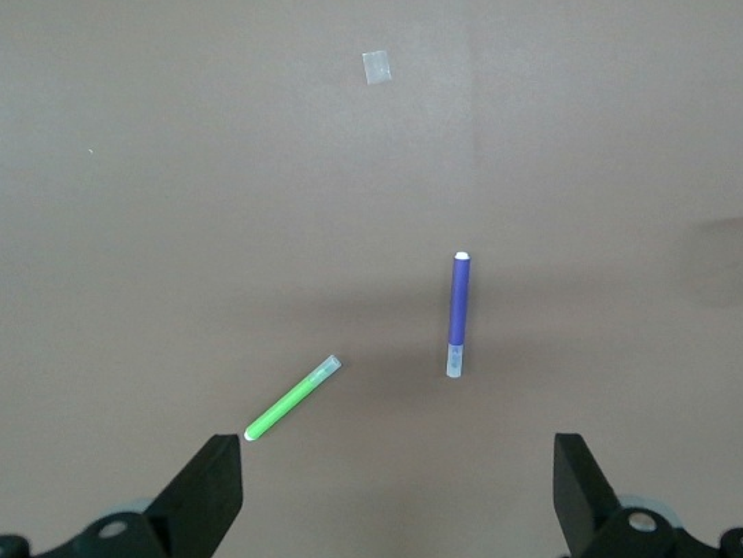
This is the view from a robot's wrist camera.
Q: Can you tell me if the green pen at 291,399 is right or left of the purple pen at 458,314 in this shot?
a. right
b. left
A: b.
Q: Vertically in the image, from the purple pen at 458,314 to the green pen at 291,399: up or down?
a. down
b. up
A: a.
